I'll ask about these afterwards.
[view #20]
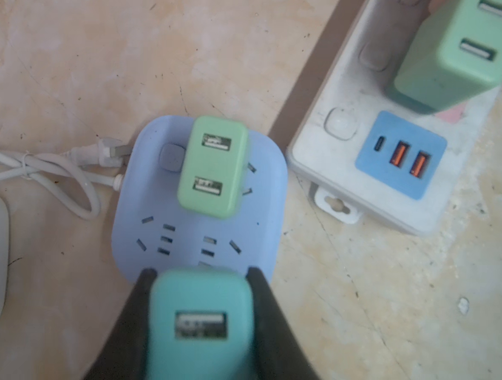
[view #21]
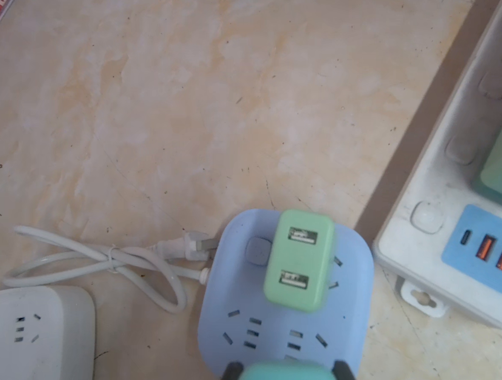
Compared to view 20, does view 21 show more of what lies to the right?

no

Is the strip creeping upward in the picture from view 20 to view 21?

no

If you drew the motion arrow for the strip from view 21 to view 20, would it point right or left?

left

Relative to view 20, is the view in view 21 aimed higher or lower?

higher

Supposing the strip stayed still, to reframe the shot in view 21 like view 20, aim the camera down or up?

down

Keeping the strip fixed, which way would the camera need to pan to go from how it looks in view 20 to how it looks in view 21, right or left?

left

